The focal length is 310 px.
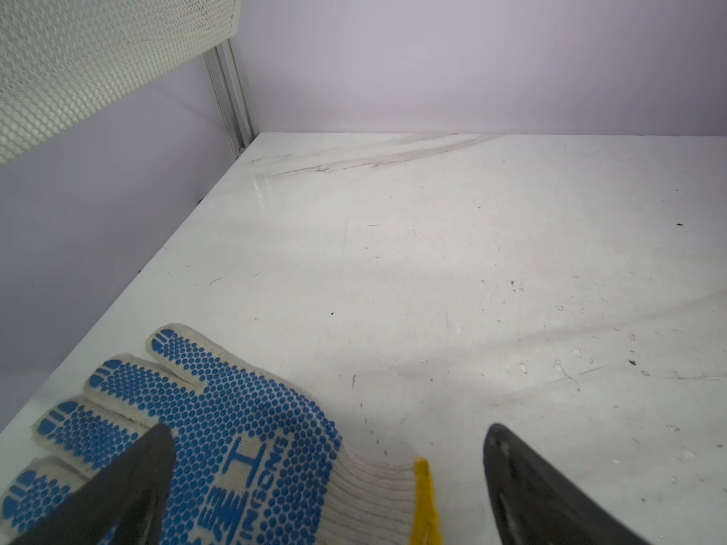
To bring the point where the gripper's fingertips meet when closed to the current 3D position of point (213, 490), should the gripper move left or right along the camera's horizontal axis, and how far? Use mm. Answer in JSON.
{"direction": "left", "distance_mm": 62}

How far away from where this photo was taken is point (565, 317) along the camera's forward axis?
0.680ft

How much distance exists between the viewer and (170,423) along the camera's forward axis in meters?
0.162

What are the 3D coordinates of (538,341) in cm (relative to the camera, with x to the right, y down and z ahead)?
(10.3, 3.9, 19.7)

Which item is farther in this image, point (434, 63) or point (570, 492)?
point (434, 63)

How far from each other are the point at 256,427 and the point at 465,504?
10.6 centimetres

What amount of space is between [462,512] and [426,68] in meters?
0.398

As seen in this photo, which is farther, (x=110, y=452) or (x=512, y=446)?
(x=110, y=452)

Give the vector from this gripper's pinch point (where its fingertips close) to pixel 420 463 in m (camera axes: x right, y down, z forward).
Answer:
(0.036, 0.032, 0.051)

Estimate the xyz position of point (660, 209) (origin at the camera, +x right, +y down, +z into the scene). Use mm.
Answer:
(235, -48, 271)

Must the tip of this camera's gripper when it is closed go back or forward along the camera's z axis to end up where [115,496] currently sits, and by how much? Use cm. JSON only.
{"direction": "back", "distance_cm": 3.0}

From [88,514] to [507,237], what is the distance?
27.2 centimetres

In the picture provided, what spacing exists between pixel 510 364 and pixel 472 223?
12.2cm

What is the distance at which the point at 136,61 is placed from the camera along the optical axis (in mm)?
134

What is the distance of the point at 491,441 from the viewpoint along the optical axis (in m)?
0.097

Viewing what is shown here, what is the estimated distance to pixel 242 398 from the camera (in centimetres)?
17.1

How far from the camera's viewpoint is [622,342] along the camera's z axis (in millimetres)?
196

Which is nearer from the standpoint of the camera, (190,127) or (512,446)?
(512,446)

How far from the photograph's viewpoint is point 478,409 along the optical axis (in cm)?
17.1

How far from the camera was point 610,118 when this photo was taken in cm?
37.5

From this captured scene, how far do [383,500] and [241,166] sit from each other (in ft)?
1.138

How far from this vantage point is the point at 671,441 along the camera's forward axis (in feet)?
0.531

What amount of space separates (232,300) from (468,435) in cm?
17.4

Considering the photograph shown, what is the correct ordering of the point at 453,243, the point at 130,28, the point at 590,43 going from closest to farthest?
the point at 130,28, the point at 453,243, the point at 590,43

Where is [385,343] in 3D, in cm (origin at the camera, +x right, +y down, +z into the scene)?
(1.3, 4.2, 19.8)

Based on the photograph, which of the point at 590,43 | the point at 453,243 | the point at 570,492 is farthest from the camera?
the point at 590,43

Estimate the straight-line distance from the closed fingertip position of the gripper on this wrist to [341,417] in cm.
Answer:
7.9
